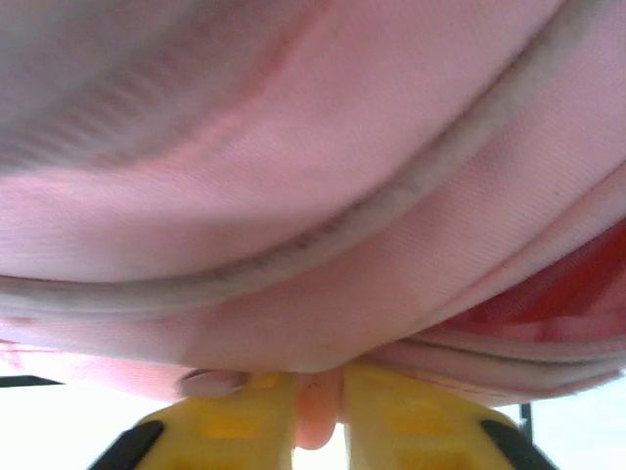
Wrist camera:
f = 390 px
Operator: What is the direct line distance between the spot at x=189, y=293 and the spot at x=497, y=188?
A) 15.7 cm B) 9.3 cm C) 5.6 cm
Robot: C
Operator: how far behind the spot at x=262, y=242, depth-wise, is the spot at x=568, y=433?
A) 18.7 cm B) 6.3 cm C) 3.7 cm D) 10.9 cm
Robot: B
Operator: From where this photo was taken, how far away is the spot at x=187, y=136?
A) 3.1 cm B) 1.7 cm C) 5.6 cm D) 10.0 cm
Robot: C
Operator: Depth estimate for the spot at x=497, y=188, please.
A) 0.7 cm B) 1.4 cm C) 6.5 cm D) 3.1 cm
Robot: C
Operator: Tell me how far into the scene the spot at x=433, y=303 sits, measured from the camera.
A) 53.7 cm B) 7.3 cm C) 27.7 cm D) 14.2 cm
Robot: B
